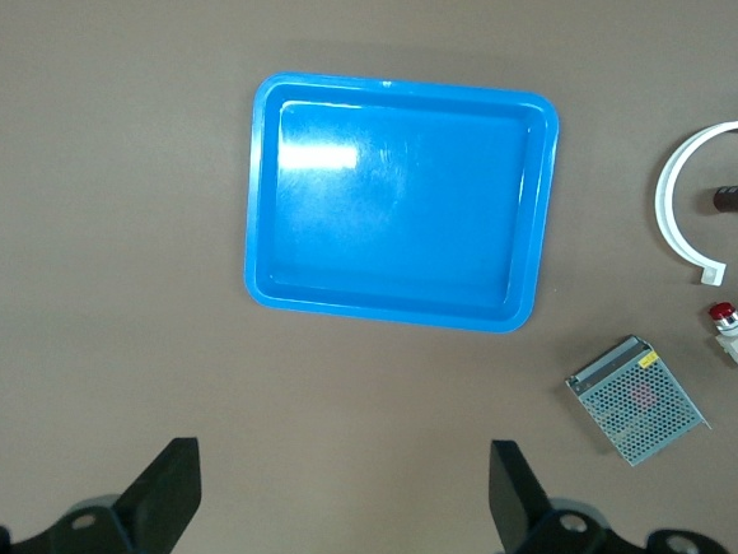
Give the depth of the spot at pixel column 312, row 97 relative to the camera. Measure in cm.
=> Approximately 55.8 centimeters.
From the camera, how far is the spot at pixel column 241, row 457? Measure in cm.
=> Approximately 64.5 centimeters.
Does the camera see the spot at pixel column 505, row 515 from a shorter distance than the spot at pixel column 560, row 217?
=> Yes.
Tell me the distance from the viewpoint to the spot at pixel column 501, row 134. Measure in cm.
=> Approximately 55.7 centimeters.
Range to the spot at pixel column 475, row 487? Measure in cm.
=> Approximately 62.8 centimeters.
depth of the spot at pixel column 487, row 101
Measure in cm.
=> Approximately 52.8 centimeters.
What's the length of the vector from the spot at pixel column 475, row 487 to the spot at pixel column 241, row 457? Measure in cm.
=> Approximately 30.7 centimeters.
